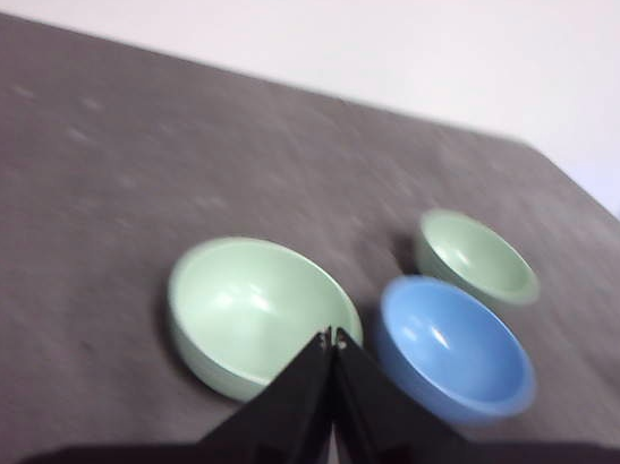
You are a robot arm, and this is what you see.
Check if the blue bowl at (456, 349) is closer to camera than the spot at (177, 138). Yes.
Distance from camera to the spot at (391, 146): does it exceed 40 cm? Yes.
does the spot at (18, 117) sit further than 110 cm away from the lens No.
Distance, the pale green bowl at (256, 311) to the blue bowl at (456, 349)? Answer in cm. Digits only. 19.5
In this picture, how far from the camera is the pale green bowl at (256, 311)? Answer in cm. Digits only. 42.2
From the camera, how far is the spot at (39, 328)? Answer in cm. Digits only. 34.5
